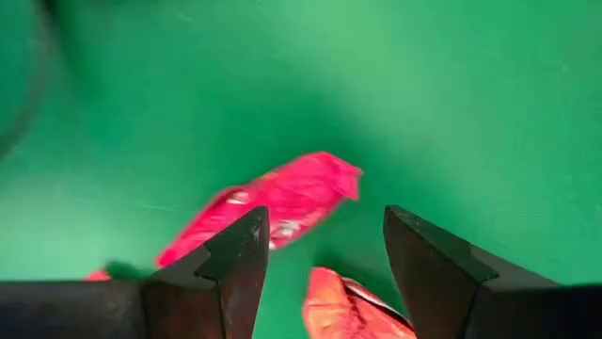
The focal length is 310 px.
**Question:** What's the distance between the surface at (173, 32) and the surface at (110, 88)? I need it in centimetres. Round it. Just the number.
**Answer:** 4

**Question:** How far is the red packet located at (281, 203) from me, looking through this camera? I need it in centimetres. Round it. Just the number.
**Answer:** 12

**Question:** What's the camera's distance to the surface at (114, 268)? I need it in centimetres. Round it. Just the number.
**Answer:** 15

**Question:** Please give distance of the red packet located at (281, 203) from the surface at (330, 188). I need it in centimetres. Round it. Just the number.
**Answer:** 2

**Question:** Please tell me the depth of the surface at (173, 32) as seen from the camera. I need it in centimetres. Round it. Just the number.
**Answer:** 13

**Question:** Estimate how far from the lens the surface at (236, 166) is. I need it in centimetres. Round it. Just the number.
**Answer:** 13

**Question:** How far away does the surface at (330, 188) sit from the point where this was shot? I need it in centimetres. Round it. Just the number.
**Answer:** 12

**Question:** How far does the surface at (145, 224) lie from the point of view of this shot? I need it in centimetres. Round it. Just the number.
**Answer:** 14

